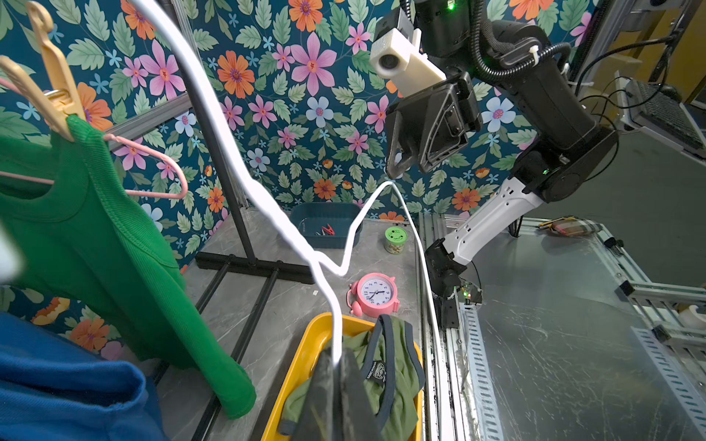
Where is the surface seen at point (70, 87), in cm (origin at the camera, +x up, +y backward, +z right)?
(8.7, -16.8, -18.5)

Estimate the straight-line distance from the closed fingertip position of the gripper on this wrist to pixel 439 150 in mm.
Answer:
271

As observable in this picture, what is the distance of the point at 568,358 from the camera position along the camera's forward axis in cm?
54.8

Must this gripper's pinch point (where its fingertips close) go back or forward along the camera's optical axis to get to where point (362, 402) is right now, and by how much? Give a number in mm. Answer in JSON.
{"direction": "back", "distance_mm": 28}

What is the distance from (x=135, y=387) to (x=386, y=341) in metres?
0.400

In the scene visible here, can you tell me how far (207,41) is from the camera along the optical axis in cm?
72.7

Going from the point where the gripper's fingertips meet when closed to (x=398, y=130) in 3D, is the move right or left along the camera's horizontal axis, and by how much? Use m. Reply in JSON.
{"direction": "right", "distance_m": 0.069}

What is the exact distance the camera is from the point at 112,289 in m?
0.327

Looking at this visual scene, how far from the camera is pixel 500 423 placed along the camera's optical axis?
1.537 feet

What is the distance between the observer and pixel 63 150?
0.652 ft

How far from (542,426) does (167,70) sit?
45.98 inches

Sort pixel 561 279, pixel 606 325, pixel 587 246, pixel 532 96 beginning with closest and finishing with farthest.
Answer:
pixel 532 96 → pixel 606 325 → pixel 561 279 → pixel 587 246

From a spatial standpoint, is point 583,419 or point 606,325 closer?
point 583,419

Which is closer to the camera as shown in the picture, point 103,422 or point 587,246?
point 103,422

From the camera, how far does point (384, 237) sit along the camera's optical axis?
2.816 feet

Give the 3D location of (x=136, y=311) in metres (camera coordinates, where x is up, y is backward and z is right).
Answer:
(-0.124, -0.364, -0.303)

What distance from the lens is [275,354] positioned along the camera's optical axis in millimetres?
586

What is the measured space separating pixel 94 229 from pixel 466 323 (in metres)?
0.710

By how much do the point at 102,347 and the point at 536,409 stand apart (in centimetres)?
95.8

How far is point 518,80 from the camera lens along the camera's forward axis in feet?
1.079

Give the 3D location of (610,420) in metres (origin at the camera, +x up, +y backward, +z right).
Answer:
(-0.351, -0.467, 0.511)

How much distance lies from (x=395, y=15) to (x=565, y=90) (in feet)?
0.934

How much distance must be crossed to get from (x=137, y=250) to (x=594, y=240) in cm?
116.3

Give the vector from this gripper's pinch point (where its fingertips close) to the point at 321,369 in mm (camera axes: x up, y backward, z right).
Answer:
(6, 16, -7)

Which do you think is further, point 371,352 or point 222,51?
point 222,51

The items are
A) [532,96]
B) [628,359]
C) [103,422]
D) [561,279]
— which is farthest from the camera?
[561,279]

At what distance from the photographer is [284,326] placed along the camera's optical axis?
0.637 meters
